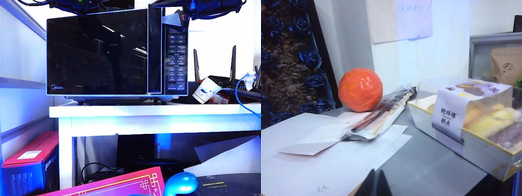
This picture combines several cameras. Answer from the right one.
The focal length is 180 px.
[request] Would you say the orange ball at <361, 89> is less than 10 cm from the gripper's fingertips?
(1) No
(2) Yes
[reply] 1
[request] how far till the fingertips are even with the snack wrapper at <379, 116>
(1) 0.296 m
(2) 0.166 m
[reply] 2
